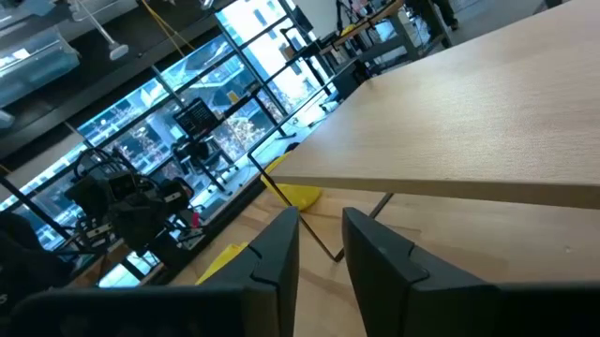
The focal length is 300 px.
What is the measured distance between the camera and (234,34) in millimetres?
4527

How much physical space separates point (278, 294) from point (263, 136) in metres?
5.071

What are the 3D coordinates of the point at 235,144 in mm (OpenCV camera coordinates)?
(-1019, -374, 4939)

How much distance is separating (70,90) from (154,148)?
122.3cm

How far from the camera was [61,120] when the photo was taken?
3.849 meters

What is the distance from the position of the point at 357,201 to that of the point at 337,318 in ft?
0.661

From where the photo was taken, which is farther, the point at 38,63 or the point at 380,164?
the point at 38,63

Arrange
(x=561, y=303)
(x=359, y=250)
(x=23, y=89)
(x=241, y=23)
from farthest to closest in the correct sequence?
(x=241, y=23) > (x=23, y=89) > (x=359, y=250) > (x=561, y=303)

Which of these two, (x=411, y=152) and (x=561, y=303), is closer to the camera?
(x=561, y=303)

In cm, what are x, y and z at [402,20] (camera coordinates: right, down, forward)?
(114.9, -163.5, 335.0)

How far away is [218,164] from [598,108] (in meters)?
4.990

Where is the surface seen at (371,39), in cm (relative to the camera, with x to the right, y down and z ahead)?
(90.3, -158.7, 376.1)

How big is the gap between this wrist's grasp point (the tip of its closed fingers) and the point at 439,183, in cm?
7.7

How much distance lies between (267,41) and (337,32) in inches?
51.62

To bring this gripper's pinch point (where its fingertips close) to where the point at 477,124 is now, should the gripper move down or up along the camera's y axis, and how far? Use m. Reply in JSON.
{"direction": "up", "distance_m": 0.043}

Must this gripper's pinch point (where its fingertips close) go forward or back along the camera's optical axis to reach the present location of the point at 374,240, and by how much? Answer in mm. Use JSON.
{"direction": "back", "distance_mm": 29}

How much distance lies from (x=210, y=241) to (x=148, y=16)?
4459 millimetres

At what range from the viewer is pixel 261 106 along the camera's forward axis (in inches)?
192.84

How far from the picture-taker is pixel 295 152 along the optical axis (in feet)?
1.149

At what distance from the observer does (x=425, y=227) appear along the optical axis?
13.63 inches

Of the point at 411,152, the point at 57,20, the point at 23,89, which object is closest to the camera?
the point at 411,152

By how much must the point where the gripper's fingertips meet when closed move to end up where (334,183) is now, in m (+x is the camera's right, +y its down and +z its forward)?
(0.017, -0.006, 0.133)

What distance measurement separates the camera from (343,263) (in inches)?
15.05

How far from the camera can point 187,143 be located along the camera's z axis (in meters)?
4.599

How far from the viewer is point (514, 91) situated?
0.173m

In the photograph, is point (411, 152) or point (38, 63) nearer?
point (411, 152)

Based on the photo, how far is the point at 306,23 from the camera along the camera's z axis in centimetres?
412.7
